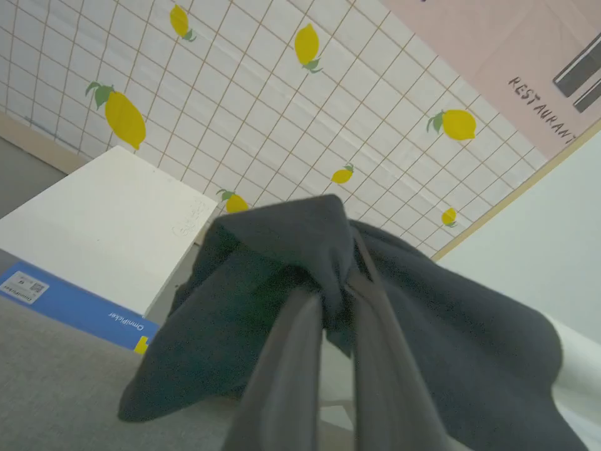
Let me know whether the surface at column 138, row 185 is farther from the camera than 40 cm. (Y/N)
Y
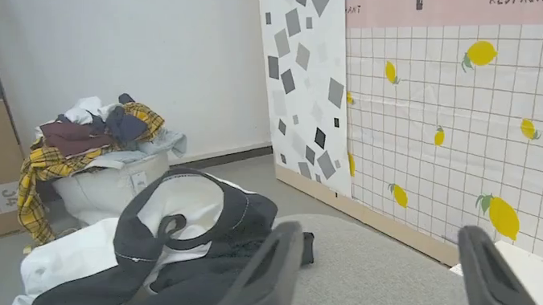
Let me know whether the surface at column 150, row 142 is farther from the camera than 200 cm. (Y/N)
N
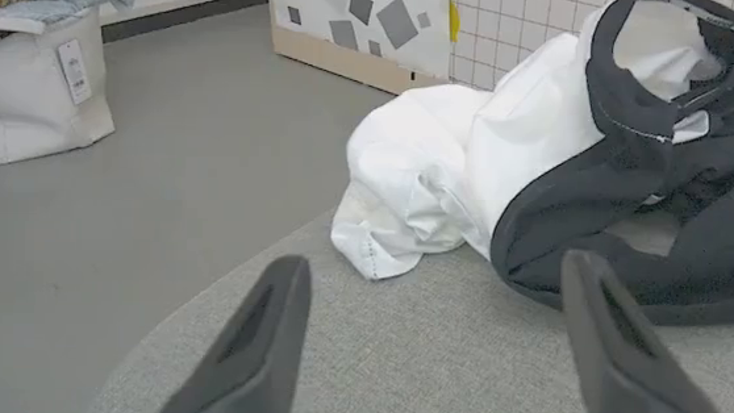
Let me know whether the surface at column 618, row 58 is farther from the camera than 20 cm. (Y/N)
Y
